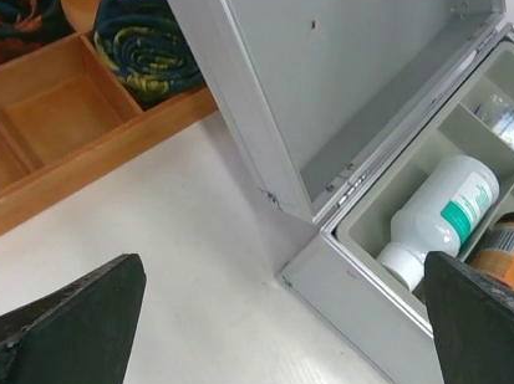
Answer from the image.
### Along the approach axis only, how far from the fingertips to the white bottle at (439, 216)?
4.0 inches more.

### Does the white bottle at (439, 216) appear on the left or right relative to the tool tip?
I'd say right.

